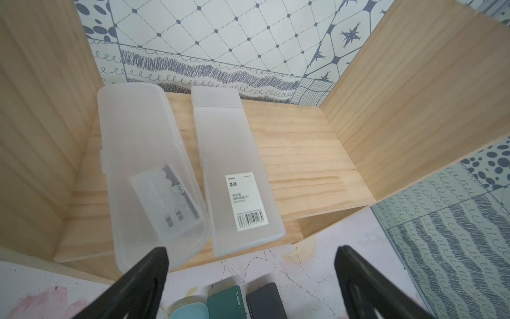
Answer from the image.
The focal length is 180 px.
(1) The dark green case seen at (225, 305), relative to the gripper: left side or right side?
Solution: left
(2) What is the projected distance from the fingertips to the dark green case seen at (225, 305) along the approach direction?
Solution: 5.1 in
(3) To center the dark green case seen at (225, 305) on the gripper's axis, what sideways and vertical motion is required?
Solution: 2.0 in left / 12.7 in down
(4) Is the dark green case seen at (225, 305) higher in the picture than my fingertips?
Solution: no
